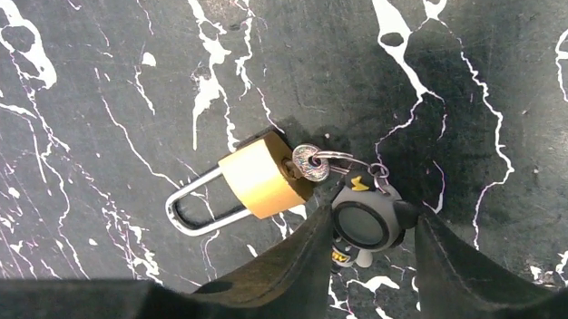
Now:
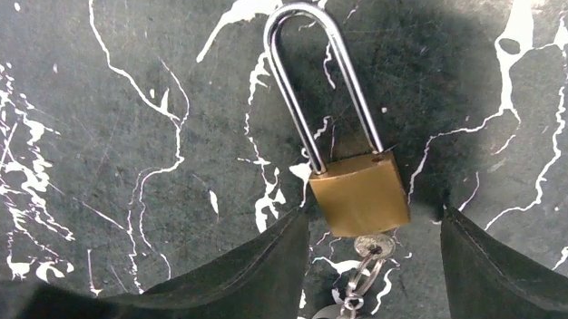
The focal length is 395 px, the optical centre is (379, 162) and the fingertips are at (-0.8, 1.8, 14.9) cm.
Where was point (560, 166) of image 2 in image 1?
[509, 126]
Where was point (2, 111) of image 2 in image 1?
[117, 225]
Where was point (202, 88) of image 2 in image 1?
[206, 167]
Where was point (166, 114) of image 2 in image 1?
[196, 195]
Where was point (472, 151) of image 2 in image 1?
[417, 143]
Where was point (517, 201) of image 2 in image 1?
[490, 176]
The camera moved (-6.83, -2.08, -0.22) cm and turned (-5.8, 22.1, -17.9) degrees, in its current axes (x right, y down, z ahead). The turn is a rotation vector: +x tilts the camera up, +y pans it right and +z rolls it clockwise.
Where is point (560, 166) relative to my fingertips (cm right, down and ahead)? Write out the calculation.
Same point in image 1: (509, 126)
Lens distortion: small
With the camera's turn undone = (509, 126) rotated by (5.8, -22.1, 17.9) degrees = (366, 105)
Parallax in x = 366 - 560 = -194 px
Pixels from centre = 366 - 379 = -13 px
Depth = (focal length · move right - pixels from centre · move ahead) / parallax = (395 · (-6.83) - (-13) · (-0.22)) / (-194) = (-2697.85 - 2.86) / (-194) = -2700.71 / (-194) = 13.9 cm
Right of the camera = (x - centre x) · depth / focal length = (560 - 379) · 13.9 / 395 = 6.4 cm
Down from the camera = (y - centre y) · depth / focal length = (166 - 162) · 13.9 / 395 = 0.1 cm
Offset = (right, down, depth) - fingertips = (6.4, 0.1, 13.9) - (-0.8, 1.8, 14.9) = (7.2, -1.7, -1.0) cm
Between the fingers? no
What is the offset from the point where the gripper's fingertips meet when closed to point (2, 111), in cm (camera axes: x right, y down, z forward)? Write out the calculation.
Same point in image 1: (117, 225)
Lens distortion: small
With the camera's turn undone = (117, 225) rotated by (5.8, -22.1, 17.9) degrees = (-201, 50)
Parallax in x = -201 - 2 = -203 px
Pixels from centre = -201 - 379 = -580 px
Depth = (focal length · move right - pixels from centre · move ahead) / parallax = (395 · (-6.83) - (-580) · (-0.22)) / (-203) = (-2697.85 - 127.6) / (-203) = -2825.45 / (-203) = 13.9 cm
Right of the camera = (x - centre x) · depth / focal length = (2 - 379) · 13.9 / 395 = -13.3 cm
Down from the camera = (y - centre y) · depth / focal length = (111 - 162) · 13.9 / 395 = -1.8 cm
Offset = (right, down, depth) - fingertips = (-13.3, -1.8, 13.9) - (-0.8, 1.8, 14.9) = (-12.5, -3.6, -1.0) cm
Between the fingers? no
